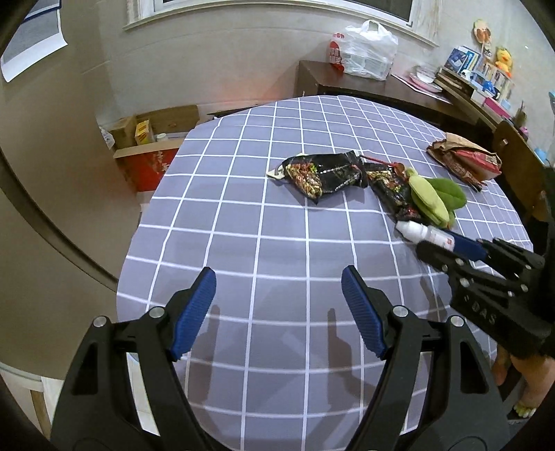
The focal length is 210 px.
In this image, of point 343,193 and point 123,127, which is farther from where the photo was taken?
point 123,127

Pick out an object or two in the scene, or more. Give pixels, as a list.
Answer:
- large beige cabinet (45,173)

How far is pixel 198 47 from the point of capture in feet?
2.287

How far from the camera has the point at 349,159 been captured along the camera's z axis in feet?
0.668

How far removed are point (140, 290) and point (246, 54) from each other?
3.323 feet

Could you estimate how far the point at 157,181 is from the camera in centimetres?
103.3

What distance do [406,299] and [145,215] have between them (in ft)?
0.769

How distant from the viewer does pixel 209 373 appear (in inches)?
3.98

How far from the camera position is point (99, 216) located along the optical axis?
608mm

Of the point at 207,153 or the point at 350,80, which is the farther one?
the point at 350,80

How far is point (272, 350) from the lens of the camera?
115mm

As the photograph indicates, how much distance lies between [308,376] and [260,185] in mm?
164

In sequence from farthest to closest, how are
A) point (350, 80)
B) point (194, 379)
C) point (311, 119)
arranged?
point (350, 80), point (311, 119), point (194, 379)

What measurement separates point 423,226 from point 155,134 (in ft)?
4.178

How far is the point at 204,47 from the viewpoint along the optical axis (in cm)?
70.4

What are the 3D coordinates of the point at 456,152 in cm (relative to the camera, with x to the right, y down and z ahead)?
(24.1, -8.4, 20.8)

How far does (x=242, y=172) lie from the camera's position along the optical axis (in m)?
0.209

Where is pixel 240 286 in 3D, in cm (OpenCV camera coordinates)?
(-2.7, 5.0, 14.0)
